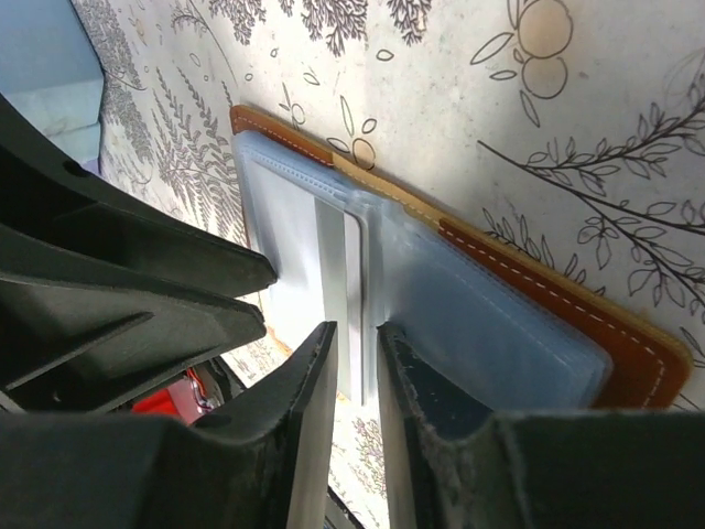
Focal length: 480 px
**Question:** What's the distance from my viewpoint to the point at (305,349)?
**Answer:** about 11.5 cm

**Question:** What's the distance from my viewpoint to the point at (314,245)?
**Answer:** about 15.4 cm

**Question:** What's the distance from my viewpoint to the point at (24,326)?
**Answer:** about 15.2 cm

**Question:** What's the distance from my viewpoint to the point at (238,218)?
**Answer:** about 22.9 cm

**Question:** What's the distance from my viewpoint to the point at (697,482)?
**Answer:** about 3.0 cm

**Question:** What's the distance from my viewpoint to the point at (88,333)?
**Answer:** about 15.3 cm

